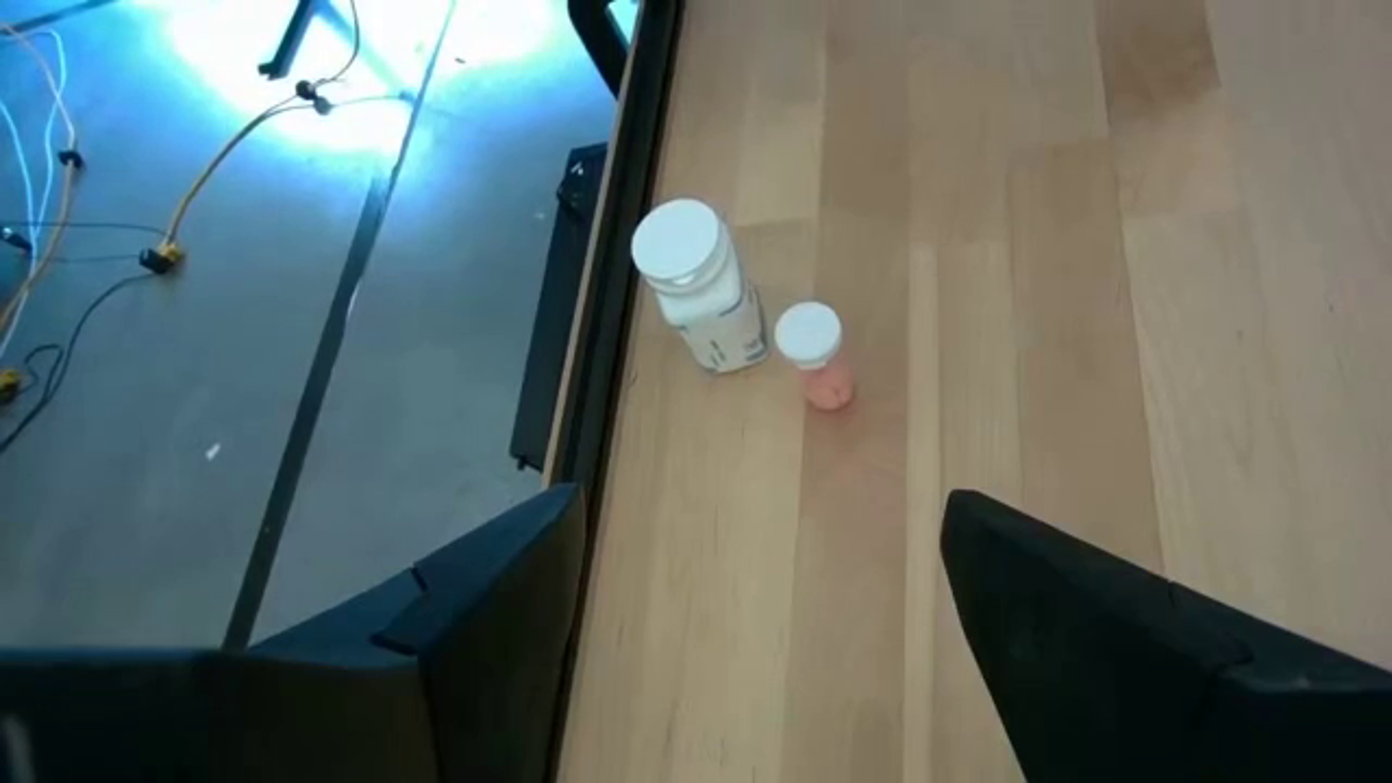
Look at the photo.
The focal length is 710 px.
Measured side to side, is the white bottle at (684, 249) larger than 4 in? No.
